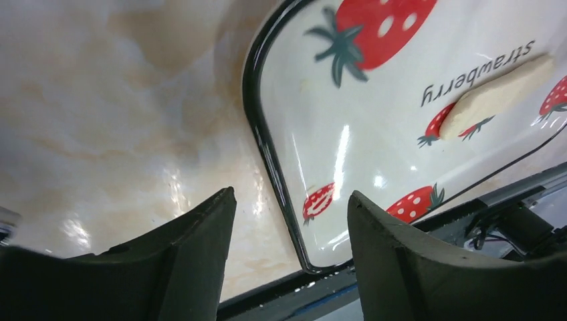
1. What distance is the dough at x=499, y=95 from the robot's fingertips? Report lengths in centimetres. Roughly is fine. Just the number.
22
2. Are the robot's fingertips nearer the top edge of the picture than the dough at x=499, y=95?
no
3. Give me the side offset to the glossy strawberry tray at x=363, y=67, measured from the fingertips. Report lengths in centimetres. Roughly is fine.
right 4
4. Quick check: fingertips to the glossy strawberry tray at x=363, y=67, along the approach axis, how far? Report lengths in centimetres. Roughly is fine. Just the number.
7
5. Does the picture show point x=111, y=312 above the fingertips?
no
